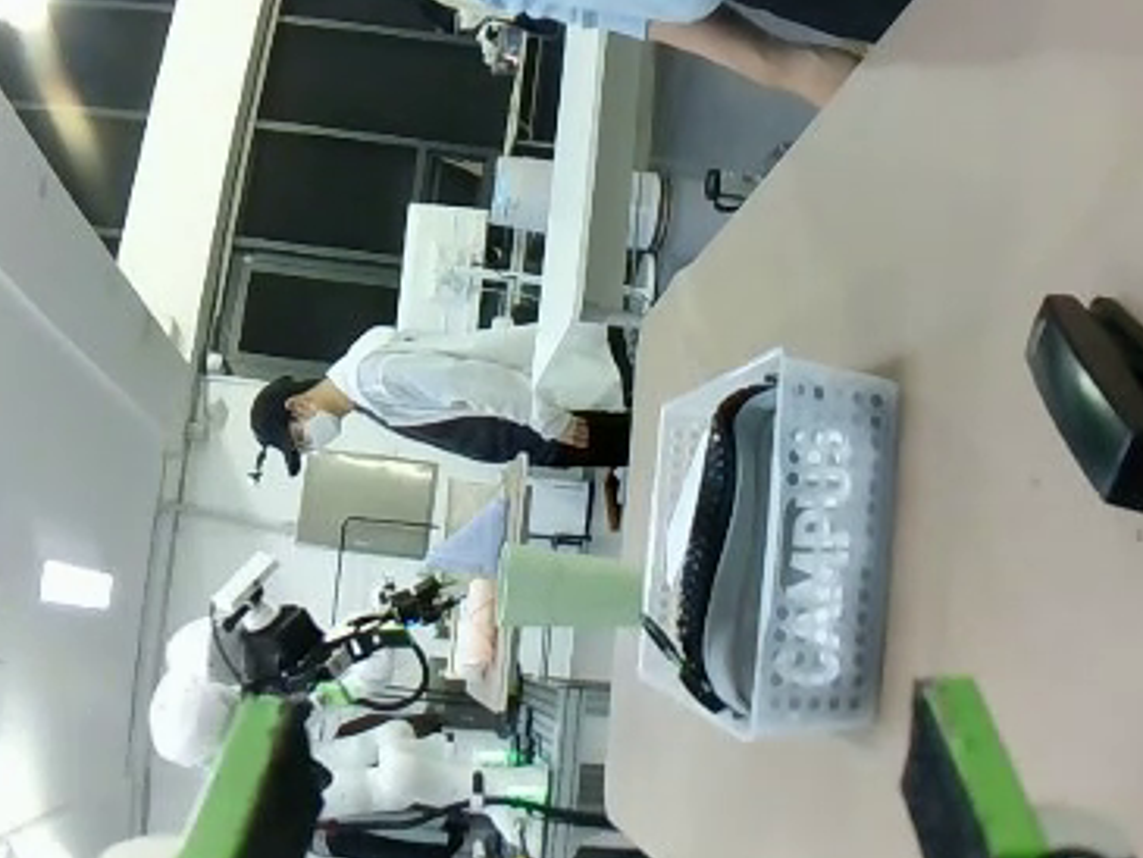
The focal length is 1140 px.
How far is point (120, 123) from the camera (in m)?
5.911
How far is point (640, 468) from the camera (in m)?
1.322
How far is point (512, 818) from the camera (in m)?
2.404
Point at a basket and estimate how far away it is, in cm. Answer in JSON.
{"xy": [837, 418], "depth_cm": 60.6}
